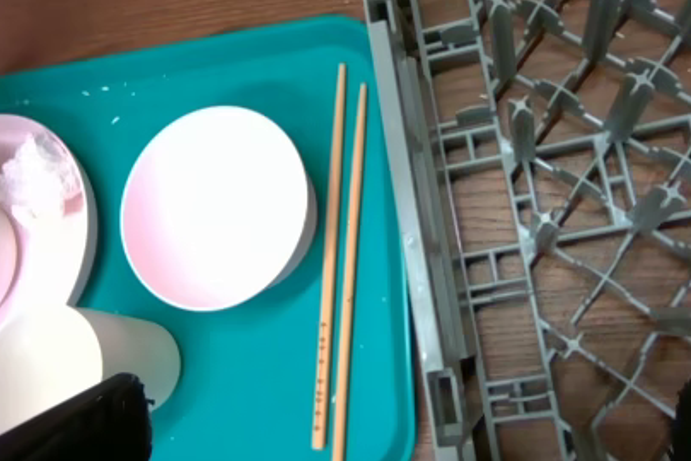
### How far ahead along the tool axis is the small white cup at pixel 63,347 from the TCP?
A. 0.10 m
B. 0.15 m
B

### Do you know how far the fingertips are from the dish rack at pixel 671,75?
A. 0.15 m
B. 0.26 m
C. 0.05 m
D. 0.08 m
B

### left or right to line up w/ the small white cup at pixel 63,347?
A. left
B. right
A

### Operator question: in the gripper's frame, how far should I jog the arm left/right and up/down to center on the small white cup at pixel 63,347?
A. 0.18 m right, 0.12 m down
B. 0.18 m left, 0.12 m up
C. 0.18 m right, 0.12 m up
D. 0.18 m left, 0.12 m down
D

